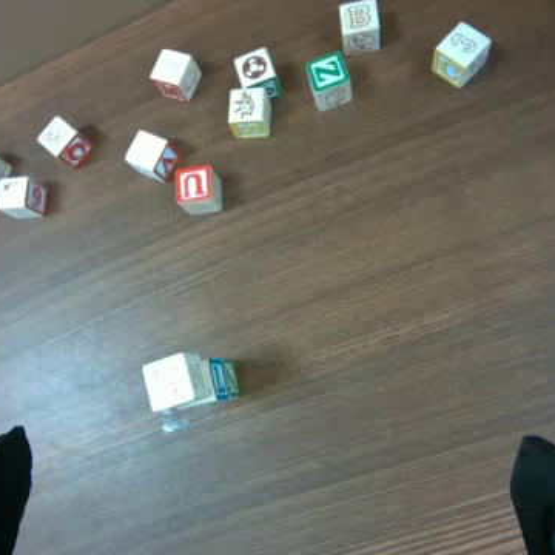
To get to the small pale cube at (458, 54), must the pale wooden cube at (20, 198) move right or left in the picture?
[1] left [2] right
2

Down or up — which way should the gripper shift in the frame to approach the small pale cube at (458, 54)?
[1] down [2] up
2

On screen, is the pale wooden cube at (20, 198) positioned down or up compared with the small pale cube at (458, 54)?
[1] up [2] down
2

